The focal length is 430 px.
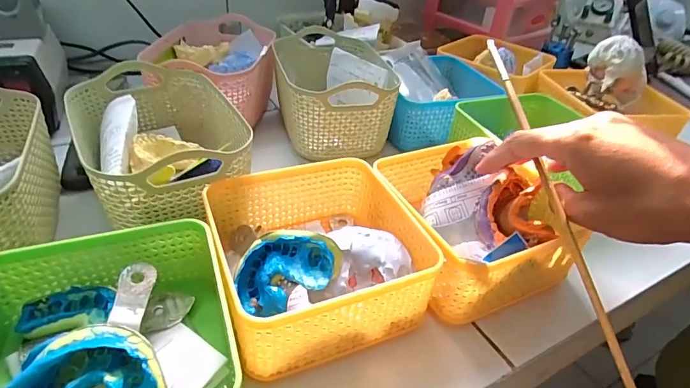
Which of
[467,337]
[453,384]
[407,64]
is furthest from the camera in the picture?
[407,64]

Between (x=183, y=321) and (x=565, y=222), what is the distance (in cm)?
25.3

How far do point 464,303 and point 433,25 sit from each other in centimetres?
57.9

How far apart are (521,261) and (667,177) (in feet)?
0.314

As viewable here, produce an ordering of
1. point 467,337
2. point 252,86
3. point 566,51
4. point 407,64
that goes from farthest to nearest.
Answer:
point 566,51
point 407,64
point 252,86
point 467,337

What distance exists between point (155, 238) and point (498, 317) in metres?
0.263

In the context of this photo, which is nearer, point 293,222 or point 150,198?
point 150,198

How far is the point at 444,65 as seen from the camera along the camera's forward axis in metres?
0.581

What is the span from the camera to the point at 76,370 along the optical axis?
0.213 meters

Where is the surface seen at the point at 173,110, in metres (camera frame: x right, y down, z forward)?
(-0.172, -0.084, 0.429)

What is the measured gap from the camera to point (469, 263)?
0.865ft

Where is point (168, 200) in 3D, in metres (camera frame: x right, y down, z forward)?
(-0.123, 0.004, 0.298)

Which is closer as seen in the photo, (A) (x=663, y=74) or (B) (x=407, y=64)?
(B) (x=407, y=64)

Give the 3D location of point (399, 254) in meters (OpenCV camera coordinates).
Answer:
(0.038, 0.042, 0.293)

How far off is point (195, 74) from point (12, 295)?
0.237 metres

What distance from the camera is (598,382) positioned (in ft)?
3.623

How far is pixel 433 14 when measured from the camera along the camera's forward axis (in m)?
0.731

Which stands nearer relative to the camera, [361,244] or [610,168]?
[610,168]

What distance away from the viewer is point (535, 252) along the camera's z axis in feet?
0.942

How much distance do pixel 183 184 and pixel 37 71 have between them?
0.806 feet

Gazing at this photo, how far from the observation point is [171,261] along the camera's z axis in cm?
28.8

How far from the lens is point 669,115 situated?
0.485 m

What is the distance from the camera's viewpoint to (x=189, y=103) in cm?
42.5
